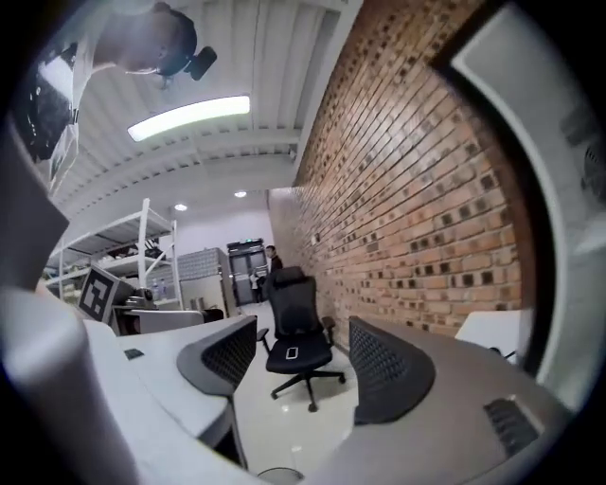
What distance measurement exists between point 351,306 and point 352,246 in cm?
56.8

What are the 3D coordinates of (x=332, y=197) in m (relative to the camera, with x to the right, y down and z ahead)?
(0.261, -0.429, 1.242)

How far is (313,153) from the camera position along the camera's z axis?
1.406 metres

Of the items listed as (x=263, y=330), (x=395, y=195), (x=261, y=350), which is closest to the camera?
(x=395, y=195)

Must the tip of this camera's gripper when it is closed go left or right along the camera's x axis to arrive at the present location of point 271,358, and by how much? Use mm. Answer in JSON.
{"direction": "left", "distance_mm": 248}

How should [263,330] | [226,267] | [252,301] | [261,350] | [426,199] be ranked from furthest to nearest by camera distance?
1. [252,301]
2. [226,267]
3. [261,350]
4. [263,330]
5. [426,199]

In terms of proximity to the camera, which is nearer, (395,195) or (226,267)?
(395,195)

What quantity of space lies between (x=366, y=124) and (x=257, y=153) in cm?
185.8

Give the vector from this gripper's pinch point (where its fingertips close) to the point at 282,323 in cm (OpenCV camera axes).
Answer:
(-20.2, 71.5, 117.5)

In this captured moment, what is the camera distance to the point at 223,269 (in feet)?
8.463

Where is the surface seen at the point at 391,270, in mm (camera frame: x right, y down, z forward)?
(514, 151, 756)

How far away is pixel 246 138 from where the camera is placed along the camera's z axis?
4.982 ft

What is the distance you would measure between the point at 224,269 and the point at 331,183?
101.07 inches

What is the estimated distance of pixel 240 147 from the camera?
1.777 metres

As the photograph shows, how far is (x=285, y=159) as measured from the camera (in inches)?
82.10

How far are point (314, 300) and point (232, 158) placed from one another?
2299 millimetres

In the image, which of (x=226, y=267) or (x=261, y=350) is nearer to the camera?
(x=261, y=350)

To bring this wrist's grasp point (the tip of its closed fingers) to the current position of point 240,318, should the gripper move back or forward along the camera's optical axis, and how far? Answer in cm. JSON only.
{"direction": "back", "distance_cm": 2.5}

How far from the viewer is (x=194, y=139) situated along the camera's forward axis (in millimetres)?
1262

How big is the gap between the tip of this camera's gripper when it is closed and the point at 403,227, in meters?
0.754

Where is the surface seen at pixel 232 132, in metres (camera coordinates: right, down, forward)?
(-0.941, -1.485, 1.472)

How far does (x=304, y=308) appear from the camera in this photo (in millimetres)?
1326

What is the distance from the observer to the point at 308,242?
210.8cm

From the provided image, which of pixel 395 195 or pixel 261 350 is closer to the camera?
pixel 395 195

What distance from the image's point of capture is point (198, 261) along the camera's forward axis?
7.484 feet

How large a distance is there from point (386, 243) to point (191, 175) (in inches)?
101.00

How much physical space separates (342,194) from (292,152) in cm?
137.0
